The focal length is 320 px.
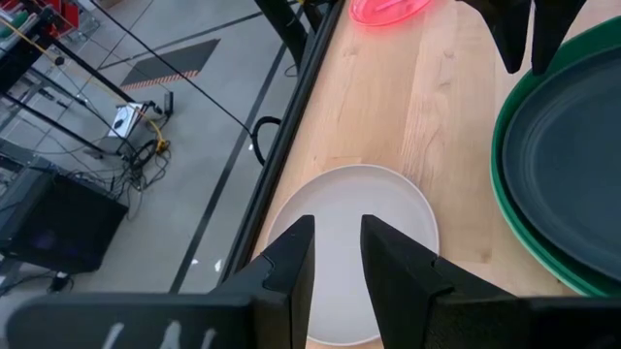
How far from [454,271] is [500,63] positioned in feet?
1.248

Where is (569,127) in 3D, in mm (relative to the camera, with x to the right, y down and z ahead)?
(207, -41, 252)

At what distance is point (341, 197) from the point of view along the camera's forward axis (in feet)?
1.207

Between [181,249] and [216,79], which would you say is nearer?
[181,249]

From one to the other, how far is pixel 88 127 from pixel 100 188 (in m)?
1.147

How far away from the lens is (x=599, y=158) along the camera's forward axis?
234 mm

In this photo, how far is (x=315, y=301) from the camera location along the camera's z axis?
12.51 inches

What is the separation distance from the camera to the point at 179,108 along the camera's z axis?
2662 millimetres

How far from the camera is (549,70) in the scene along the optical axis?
27.4 cm

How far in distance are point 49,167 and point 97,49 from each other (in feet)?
9.952

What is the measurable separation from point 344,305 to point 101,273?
2.208 meters

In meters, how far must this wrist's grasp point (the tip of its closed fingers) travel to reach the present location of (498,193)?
0.191

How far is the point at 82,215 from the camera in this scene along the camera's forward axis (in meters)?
1.940

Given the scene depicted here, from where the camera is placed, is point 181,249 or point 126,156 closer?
point 181,249

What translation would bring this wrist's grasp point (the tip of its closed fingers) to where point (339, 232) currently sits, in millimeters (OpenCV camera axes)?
(18, 41, 236)

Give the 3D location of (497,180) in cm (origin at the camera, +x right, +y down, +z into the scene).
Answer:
(14.6, 0.2, 24.8)

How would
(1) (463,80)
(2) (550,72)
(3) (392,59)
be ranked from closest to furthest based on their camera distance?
(2) (550,72) → (1) (463,80) → (3) (392,59)

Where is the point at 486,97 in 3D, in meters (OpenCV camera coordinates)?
(0.192, -0.089, 0.346)

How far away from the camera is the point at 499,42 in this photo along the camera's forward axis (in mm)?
248

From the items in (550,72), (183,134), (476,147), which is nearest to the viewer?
(550,72)

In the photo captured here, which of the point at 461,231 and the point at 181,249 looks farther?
the point at 181,249

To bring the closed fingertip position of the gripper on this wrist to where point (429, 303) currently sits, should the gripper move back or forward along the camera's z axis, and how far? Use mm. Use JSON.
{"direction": "back", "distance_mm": 47}

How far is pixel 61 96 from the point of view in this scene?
10.837 feet

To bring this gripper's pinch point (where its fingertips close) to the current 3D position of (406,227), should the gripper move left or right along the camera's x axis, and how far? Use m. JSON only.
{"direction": "right", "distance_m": 0.082}

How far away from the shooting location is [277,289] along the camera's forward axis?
2.27 inches

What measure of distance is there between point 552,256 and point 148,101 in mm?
3138

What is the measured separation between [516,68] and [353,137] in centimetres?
19.3
